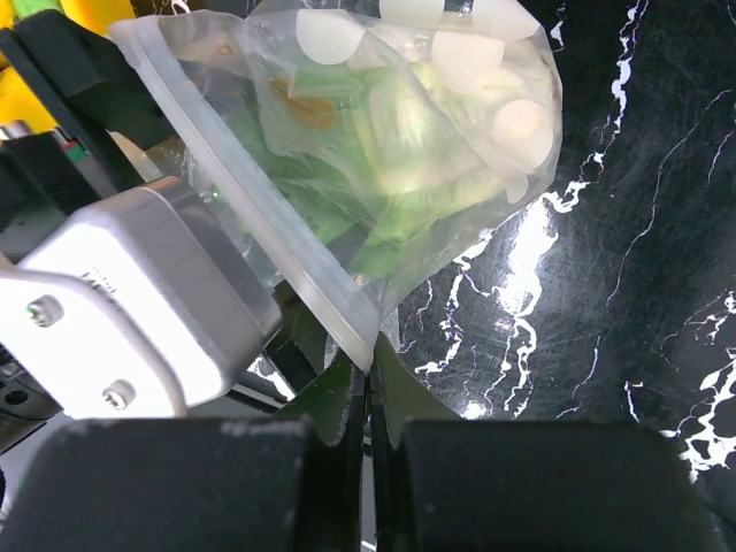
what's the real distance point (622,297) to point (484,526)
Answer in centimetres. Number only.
29.4

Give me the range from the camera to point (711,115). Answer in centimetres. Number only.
23.0

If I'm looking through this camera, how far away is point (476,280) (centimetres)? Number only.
31.3

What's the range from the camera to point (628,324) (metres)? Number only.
0.288

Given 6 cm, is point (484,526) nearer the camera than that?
yes

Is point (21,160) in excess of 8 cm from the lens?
yes

